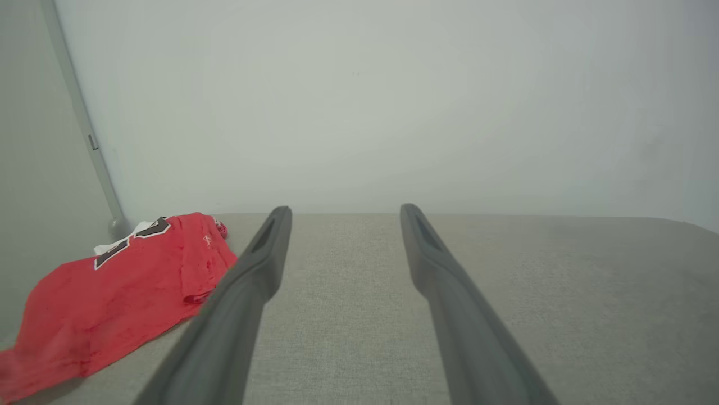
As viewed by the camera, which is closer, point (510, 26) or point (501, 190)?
point (510, 26)

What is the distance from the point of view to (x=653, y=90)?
613 mm

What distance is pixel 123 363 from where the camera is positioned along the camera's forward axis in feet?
0.779

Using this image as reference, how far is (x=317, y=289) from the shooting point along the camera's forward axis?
0.320 m

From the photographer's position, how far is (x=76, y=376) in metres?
0.215

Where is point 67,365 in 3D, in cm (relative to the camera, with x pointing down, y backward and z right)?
(14.4, -21.3, -24.4)

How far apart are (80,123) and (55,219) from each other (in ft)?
0.725

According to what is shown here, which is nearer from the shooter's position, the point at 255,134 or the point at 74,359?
the point at 74,359

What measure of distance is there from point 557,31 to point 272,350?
2.531ft

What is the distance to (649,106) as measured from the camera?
24.65 inches

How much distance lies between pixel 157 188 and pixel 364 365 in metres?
0.716

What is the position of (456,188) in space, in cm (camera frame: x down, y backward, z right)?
(-1.3, -69.6, 24.8)

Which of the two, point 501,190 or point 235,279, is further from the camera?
point 501,190

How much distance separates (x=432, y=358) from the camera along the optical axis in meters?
0.246

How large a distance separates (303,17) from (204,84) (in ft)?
0.858

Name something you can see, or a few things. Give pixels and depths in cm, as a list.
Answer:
- garment (118, 286): 27.8 cm

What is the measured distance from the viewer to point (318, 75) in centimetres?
59.6

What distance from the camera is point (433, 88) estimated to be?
1.994 ft
